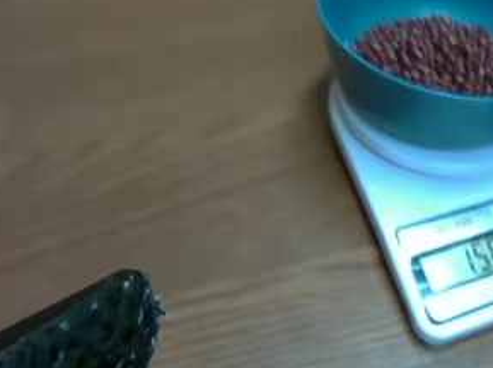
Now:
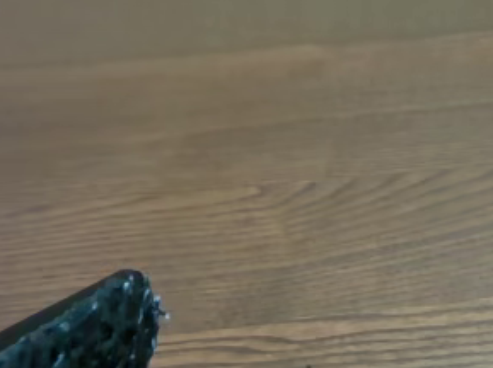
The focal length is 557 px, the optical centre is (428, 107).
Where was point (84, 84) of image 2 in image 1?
out of view
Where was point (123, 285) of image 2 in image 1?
on the gripper
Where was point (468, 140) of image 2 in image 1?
[186, 90]
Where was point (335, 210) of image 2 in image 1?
[8, 199]
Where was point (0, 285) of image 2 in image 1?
out of view
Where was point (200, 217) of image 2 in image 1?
out of view
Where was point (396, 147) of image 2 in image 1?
[96, 104]
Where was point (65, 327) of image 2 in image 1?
on the gripper
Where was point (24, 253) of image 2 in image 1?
out of view
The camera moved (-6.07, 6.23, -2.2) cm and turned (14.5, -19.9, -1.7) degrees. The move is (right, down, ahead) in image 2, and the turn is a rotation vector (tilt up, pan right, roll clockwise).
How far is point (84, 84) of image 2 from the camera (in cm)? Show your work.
Match in image 1: out of view, so can't triangulate
Depth ≈ 55.3 cm
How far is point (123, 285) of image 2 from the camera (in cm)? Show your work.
Match in image 1: it moves with the camera, so can't triangulate
Depth ≈ 8.6 cm
